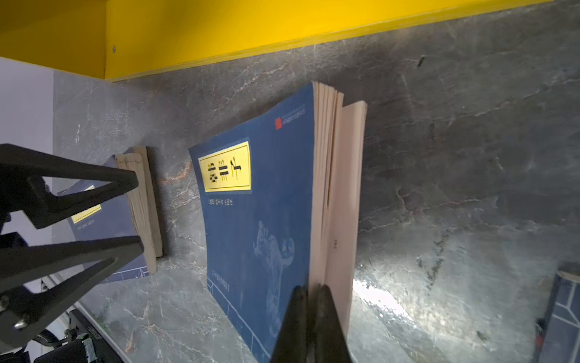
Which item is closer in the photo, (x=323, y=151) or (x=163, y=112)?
(x=323, y=151)

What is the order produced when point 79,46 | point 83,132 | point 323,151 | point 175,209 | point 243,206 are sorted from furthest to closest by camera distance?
point 83,132 > point 79,46 > point 175,209 > point 243,206 > point 323,151

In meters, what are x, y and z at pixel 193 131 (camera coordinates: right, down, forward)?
(-0.103, -0.051, 0.270)

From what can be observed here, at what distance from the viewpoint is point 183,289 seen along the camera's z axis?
29.6cm

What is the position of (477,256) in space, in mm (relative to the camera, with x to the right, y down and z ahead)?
(101, 37, 128)

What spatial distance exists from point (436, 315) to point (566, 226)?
7.7cm

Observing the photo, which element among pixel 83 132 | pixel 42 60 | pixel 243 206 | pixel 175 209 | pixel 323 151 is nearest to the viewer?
pixel 323 151

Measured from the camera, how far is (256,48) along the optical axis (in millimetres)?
197

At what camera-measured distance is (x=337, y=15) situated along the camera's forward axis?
0.152 metres

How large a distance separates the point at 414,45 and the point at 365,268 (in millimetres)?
135

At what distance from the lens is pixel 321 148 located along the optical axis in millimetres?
104

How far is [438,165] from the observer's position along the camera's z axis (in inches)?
5.31

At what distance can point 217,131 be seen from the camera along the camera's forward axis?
0.245 m

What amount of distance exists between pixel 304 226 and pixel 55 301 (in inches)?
6.65

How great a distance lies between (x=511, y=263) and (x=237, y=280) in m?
0.163

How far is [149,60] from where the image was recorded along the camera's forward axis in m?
0.295

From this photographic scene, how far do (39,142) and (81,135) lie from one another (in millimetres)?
226

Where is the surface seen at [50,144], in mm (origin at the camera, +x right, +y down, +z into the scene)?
(-546, -82, 604)

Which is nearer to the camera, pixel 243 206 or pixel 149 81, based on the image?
pixel 243 206

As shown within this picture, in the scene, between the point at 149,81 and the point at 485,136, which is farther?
the point at 149,81

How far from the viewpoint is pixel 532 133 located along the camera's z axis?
0.109 meters

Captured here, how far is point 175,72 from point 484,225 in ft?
1.030

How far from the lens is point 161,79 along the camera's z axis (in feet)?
0.988
